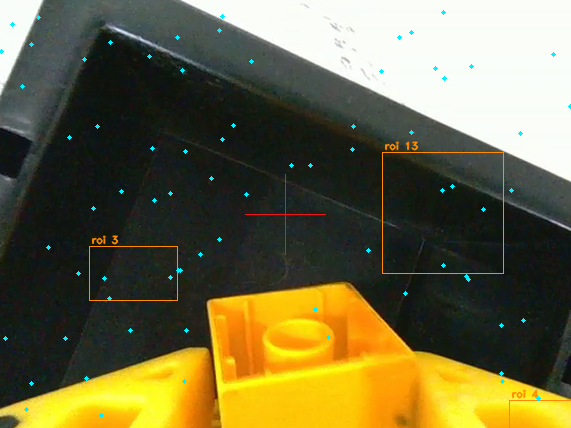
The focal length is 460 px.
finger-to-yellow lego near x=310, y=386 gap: 2 cm.
